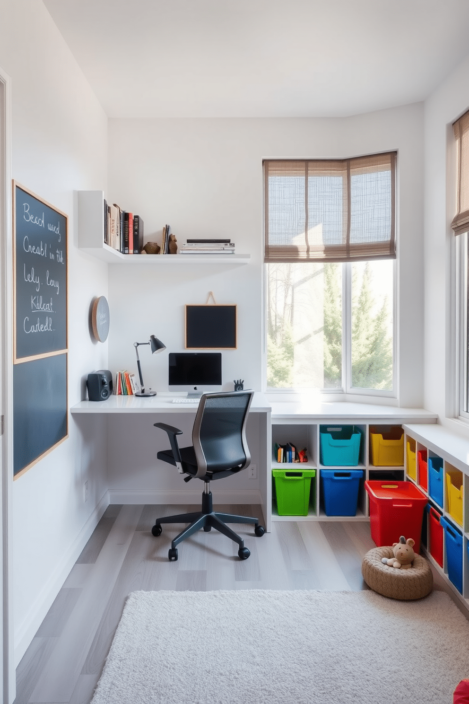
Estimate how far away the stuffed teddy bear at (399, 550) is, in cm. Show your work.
Endpoints: (381, 558), (414, 558)
Physical size ≈ 16.4 cm
Size in the image = 414 - 381 = 33 px
Focal length ≈ 470 px
Depth = focal length × physical size / size in the image = 470 × 16.4 / 33 = 233.6 cm
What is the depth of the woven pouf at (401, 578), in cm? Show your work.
Endpoints: (362, 573), (432, 573)
Physical size ≈ 34.6 cm
Size in the image = 432 - 362 = 70 px
Depth = focal length × physical size / size in the image = 470 × 34.6 / 70 = 232.3 cm
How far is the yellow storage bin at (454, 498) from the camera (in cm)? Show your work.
Endpoints: (456, 471), (458, 523)
Physical size ≈ 27.1 cm
Size in the image = √((458 - 456)² + (523 - 471)²) = 52 px
Depth = focal length × physical size / size in the image = 470 × 27.1 / 52 = 244.9 cm
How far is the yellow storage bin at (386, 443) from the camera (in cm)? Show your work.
Endpoints: (385, 425), (385, 466)
Physical size ≈ 28.3 cm
Size in the image = 466 - 425 = 41 px
Depth = focal length × physical size / size in the image = 470 × 28.3 / 41 = 324.4 cm
